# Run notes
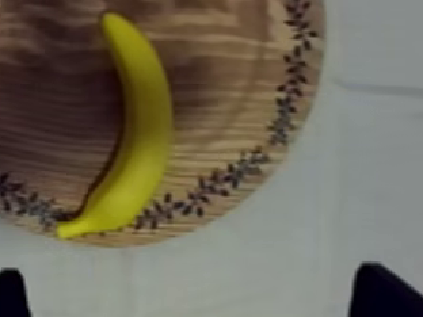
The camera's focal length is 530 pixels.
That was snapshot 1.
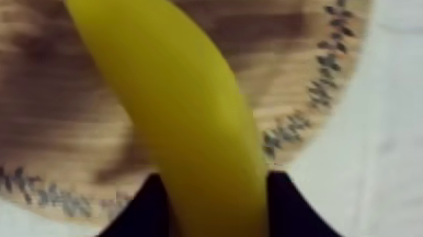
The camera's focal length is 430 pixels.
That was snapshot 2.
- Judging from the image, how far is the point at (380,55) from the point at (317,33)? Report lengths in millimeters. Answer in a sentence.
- My estimate is 61 mm.
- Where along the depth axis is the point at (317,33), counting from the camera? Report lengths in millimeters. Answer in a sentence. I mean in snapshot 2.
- It's about 256 mm away.
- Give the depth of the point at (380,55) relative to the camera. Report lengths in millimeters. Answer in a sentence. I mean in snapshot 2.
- I'd say 282 mm.
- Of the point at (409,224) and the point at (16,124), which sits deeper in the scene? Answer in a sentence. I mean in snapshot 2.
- My answer is the point at (409,224).
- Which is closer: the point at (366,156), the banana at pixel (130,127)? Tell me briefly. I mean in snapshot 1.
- Looks like the banana at pixel (130,127).
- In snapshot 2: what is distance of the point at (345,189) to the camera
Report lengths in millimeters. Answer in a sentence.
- The camera is 321 mm from the point at (345,189).
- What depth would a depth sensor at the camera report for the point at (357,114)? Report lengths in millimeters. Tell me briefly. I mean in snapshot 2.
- Around 296 mm.
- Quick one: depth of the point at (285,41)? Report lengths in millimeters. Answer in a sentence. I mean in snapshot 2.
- I'd estimate 255 mm.
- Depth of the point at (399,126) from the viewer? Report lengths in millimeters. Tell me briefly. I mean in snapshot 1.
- Depth: 438 mm.
